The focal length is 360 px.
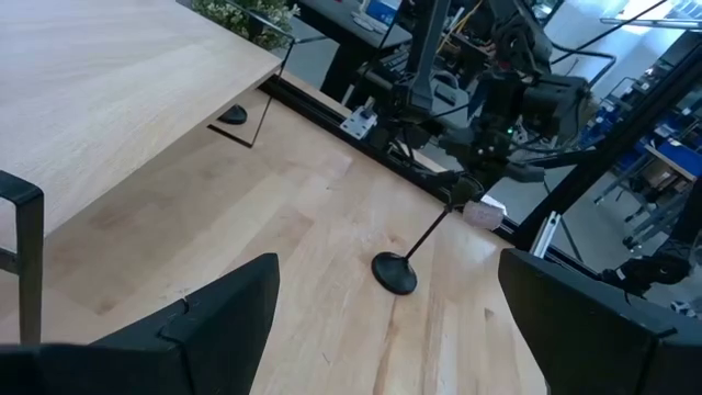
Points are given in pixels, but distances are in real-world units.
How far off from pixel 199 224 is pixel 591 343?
1.284ft

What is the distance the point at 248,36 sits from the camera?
529 millimetres

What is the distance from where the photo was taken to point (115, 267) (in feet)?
1.030

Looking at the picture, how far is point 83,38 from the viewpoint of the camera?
291 mm

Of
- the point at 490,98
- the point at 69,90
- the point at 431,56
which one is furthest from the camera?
the point at 431,56

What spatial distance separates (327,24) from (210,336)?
105.1cm

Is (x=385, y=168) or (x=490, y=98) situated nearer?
(x=490, y=98)

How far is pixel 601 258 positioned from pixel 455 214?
3.414 meters

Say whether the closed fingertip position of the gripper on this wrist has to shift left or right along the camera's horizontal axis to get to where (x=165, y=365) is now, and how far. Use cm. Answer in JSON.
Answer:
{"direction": "left", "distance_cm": 3.9}

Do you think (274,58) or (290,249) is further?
(274,58)

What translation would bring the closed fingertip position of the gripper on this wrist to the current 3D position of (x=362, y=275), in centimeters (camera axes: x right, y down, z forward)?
(0.1, 7.7, 34.6)

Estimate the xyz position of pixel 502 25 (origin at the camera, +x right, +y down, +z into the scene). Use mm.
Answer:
(211, -248, 499)

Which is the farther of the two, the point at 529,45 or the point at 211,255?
the point at 529,45

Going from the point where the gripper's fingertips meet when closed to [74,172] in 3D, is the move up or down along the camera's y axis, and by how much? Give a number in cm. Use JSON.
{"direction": "up", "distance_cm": 3.4}

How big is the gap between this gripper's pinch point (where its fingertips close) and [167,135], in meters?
0.210

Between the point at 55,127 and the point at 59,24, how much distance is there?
0.485 ft

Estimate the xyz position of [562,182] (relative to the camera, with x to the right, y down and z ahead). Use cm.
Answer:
(39.8, -3.5, 67.5)

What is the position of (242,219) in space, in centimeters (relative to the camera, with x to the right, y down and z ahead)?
(-13.5, 2.3, 43.1)

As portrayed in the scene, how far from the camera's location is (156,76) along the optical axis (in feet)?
0.985

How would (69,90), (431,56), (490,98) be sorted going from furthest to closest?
1. (431,56)
2. (490,98)
3. (69,90)

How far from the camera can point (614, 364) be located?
66mm

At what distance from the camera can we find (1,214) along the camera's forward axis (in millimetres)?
154

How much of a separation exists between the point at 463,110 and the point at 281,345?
883 mm

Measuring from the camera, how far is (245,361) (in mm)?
83

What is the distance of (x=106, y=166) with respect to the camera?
0.203 m

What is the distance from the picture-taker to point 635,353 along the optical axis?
6.1cm

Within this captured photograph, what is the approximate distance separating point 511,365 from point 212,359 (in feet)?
1.605
